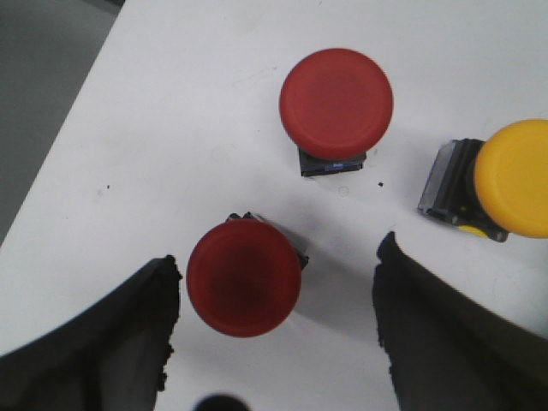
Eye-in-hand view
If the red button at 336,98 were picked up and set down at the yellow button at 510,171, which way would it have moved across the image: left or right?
right
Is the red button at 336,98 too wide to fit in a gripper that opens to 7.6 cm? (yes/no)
no
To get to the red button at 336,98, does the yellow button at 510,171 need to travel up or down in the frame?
up
